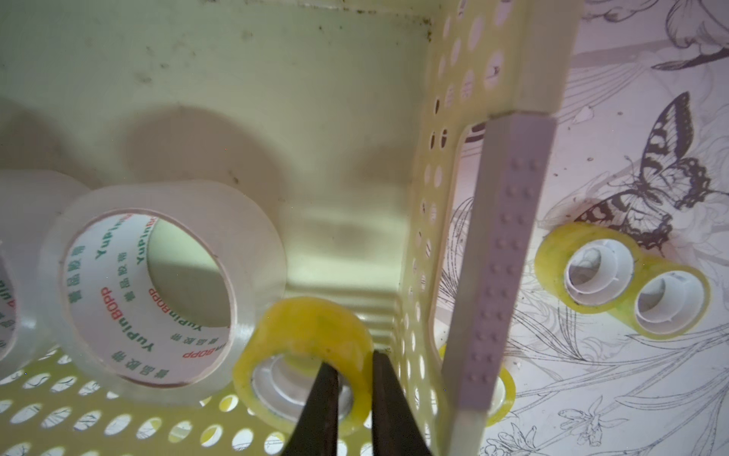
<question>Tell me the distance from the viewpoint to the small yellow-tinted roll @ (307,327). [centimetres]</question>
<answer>Roughly 8.3 cm.</answer>
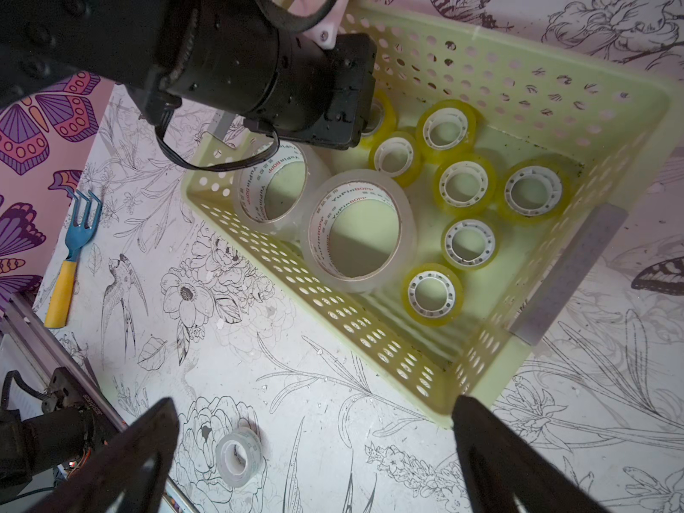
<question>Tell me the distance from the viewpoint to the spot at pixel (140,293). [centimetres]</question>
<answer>Roughly 38.2 cm.</answer>
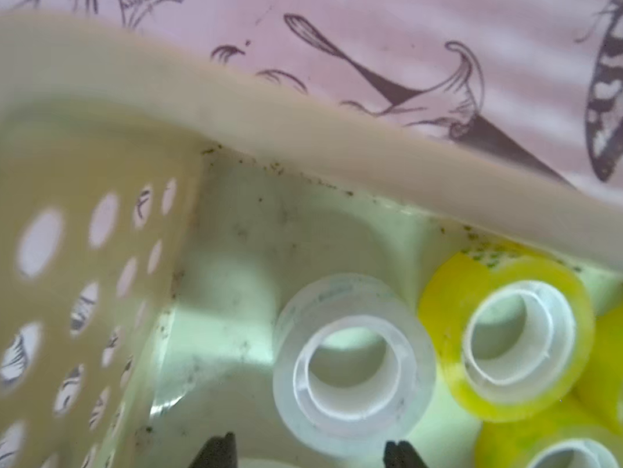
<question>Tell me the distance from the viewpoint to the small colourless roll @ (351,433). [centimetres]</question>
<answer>Roughly 12.7 cm.</answer>
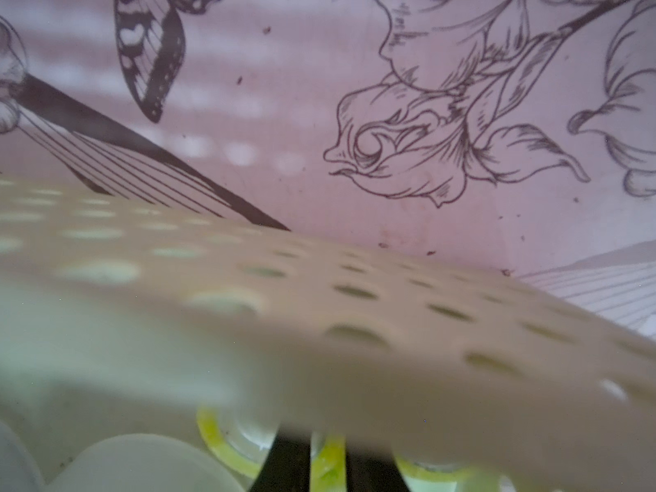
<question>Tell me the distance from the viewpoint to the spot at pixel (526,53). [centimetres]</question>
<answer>Roughly 8.3 cm.</answer>
